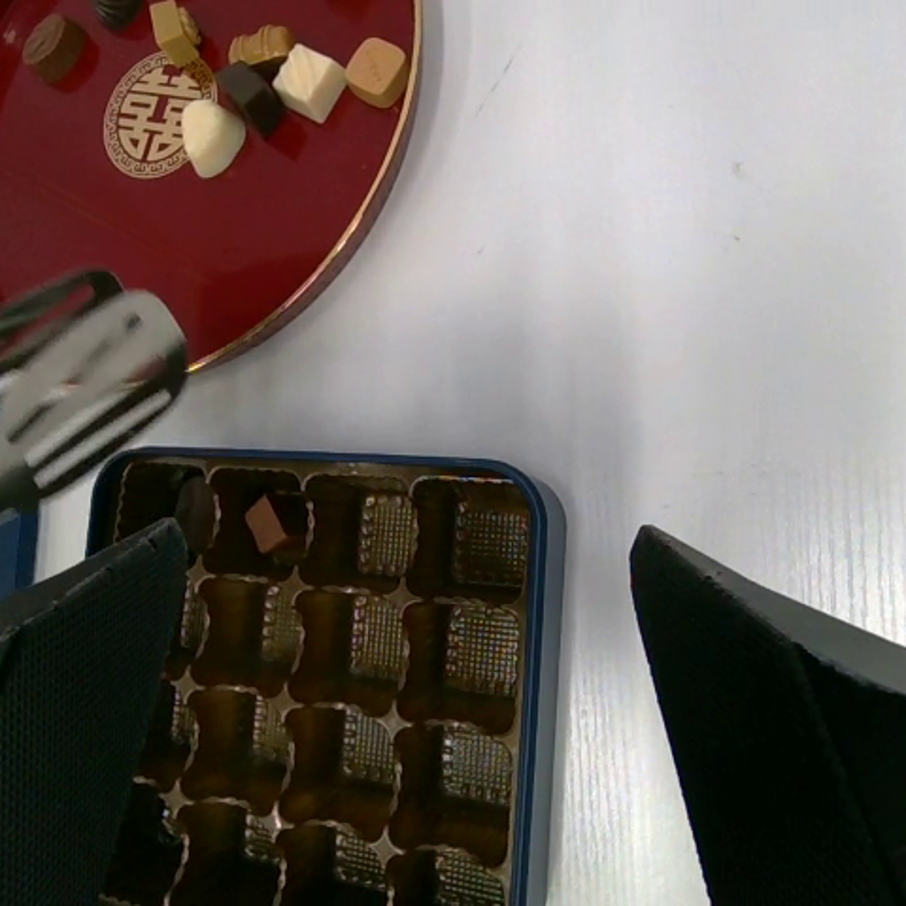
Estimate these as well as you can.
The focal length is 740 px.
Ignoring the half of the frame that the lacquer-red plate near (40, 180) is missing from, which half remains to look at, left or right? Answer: Left
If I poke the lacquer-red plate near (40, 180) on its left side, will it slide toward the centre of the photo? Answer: Yes
